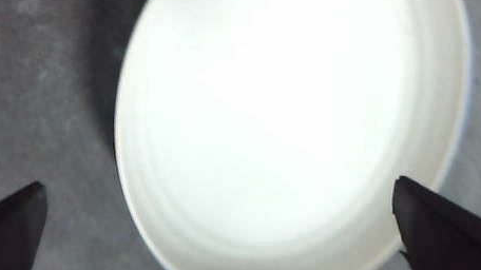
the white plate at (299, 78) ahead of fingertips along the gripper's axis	13.1 centimetres
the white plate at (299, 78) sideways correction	4.0 centimetres to the right
